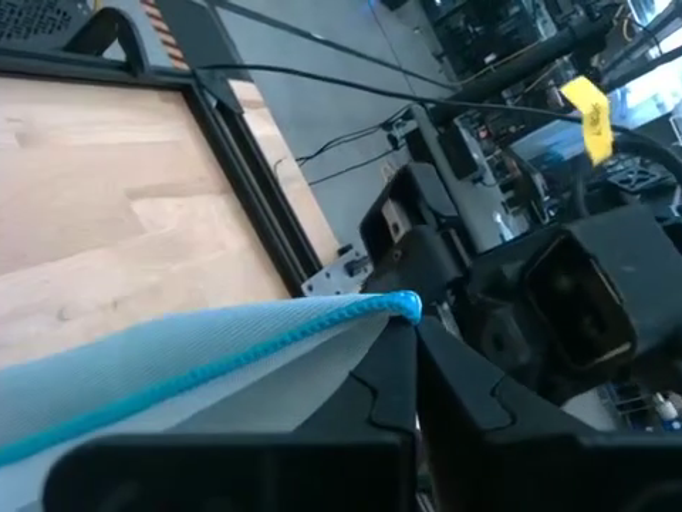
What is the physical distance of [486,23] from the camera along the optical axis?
427.3cm

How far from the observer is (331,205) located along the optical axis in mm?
2543

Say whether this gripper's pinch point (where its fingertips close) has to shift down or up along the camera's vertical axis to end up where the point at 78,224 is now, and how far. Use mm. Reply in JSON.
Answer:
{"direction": "up", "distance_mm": 47}

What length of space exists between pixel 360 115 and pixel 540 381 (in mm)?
3608

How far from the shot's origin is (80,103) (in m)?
0.449

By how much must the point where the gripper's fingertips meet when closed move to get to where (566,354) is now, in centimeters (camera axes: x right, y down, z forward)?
(7.1, 1.9, 6.5)

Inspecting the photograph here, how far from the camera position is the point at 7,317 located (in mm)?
327

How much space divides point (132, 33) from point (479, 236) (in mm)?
710

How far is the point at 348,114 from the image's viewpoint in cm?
340.5

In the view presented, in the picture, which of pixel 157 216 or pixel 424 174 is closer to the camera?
pixel 424 174

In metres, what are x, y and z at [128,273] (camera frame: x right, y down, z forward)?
(-0.186, 0.016, 0.417)

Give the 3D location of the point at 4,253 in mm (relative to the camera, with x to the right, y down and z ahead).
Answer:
(-240, -1, 343)

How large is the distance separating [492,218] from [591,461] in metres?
1.076

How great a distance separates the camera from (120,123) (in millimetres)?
479

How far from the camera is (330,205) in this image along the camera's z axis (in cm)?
254.3

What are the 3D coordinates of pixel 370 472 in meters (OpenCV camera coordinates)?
(0.002, 0.017, 0.035)

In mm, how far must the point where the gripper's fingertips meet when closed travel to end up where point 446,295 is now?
94

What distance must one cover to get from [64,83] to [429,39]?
5.108m

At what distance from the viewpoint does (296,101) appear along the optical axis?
277.6 cm

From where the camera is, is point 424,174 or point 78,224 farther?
point 78,224

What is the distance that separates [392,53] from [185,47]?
3131mm

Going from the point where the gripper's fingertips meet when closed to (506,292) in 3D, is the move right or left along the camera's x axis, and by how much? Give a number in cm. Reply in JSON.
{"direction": "right", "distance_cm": 5.3}

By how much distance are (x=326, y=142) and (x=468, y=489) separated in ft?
9.574

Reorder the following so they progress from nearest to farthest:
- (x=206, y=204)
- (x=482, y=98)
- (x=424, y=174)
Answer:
(x=424, y=174) → (x=206, y=204) → (x=482, y=98)

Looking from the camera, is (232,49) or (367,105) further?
(367,105)

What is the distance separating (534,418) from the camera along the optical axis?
0.192ft

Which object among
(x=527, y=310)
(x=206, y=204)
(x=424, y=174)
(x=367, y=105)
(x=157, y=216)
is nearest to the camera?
(x=527, y=310)
